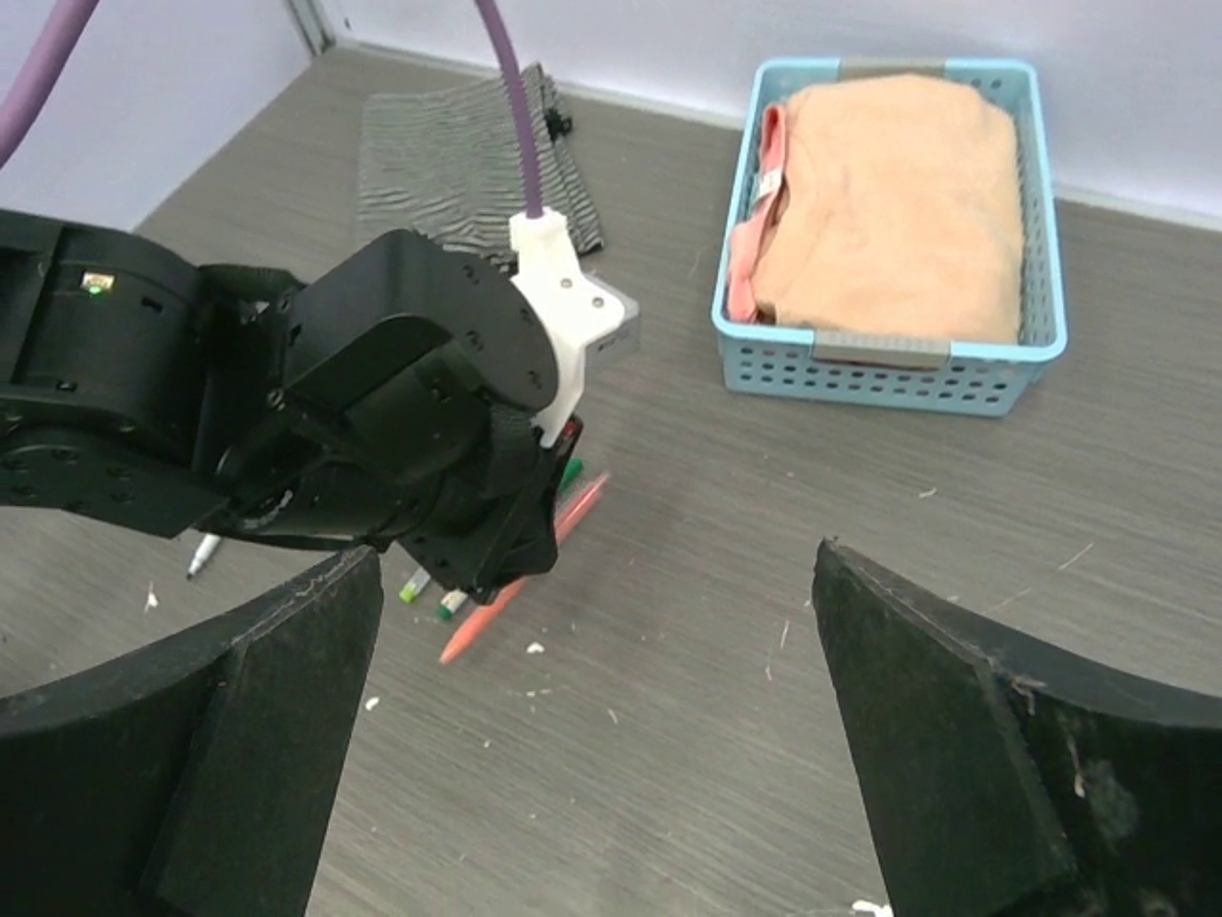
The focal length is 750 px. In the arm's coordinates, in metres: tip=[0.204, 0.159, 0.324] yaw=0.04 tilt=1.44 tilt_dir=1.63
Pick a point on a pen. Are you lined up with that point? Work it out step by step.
Pen: at (587, 497)
Going straight down, the gripper lands at: (663, 802)
Offset right in the image ≈ -0.043 m
Offset up in the image ≈ 0.188 m
Image right, in the arm's axes = (cos(yaw), sin(yaw)) = (cos(0.04), sin(0.04)) = (0.999, 0.040)
Image up, in the arm's axes = (-sin(yaw), cos(yaw)) = (-0.040, 0.999)
Move = offset right × image right + offset up × image up = -0.043 × (0.999, 0.040) + 0.188 × (-0.040, 0.999) = (-0.050, 0.186) m
New position = tip + move = (0.204, 0.159) + (-0.050, 0.186) = (0.154, 0.345) m
Length of the move = √((-0.050)² + 0.186²) = 0.193 m
Lined up (within 0.02 m)? 0.193 ≥ 0.02, so no
